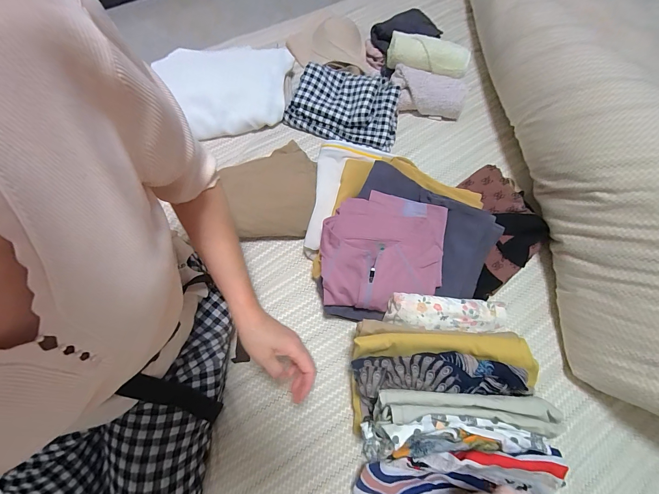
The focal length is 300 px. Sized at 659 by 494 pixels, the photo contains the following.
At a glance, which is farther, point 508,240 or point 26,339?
point 508,240

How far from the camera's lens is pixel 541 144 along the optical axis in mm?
554

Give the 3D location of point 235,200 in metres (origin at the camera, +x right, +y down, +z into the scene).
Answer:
(-0.172, -0.086, 0.559)

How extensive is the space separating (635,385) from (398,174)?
47.4cm

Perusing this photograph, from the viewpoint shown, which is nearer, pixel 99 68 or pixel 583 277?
pixel 99 68

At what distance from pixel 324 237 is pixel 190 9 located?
1.354 m

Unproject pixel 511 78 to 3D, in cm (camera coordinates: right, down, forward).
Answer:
(37.9, -35.0, 63.3)

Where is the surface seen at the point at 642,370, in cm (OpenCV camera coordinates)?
(45.1, 17.8, 43.8)

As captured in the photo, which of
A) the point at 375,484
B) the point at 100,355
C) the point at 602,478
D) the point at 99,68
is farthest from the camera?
the point at 602,478

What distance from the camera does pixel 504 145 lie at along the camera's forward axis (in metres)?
0.691

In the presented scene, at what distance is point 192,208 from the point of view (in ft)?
1.282

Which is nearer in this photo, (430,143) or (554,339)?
(554,339)

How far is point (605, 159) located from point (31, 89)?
0.655m

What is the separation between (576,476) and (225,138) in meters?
0.882

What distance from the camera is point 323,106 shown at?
0.647 meters

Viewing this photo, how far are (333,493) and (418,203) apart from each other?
0.493 metres

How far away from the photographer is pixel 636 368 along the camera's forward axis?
1.457ft

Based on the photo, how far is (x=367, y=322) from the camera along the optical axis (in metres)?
0.477

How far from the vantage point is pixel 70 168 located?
0.616 ft

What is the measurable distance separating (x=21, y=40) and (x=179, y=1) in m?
1.476

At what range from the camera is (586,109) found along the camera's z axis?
488 millimetres

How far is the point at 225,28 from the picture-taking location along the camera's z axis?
1366 mm

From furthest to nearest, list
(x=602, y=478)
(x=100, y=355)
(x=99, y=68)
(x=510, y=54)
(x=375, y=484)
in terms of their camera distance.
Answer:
(x=510, y=54)
(x=602, y=478)
(x=375, y=484)
(x=100, y=355)
(x=99, y=68)
